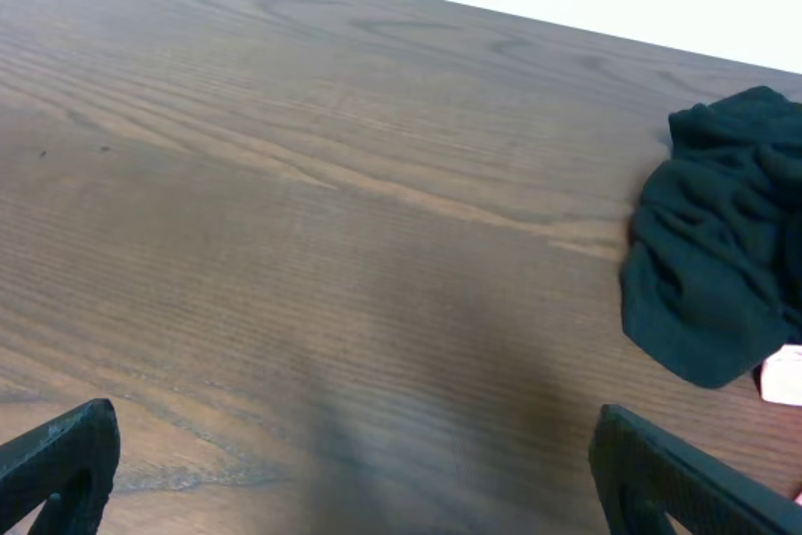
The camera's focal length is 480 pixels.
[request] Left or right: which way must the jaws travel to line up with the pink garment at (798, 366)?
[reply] Right.
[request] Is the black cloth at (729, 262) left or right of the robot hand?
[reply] Right.
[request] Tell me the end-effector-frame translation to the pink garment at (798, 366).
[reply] 221 millimetres to the right, then 74 millimetres down, then 126 millimetres forward.
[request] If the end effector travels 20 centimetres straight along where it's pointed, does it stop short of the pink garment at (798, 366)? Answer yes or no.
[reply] No.
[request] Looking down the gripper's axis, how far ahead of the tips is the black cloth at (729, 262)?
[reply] 160 millimetres.
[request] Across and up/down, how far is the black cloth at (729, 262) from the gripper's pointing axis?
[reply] 198 millimetres to the right, then 32 millimetres down.
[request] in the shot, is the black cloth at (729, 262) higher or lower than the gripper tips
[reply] Higher.
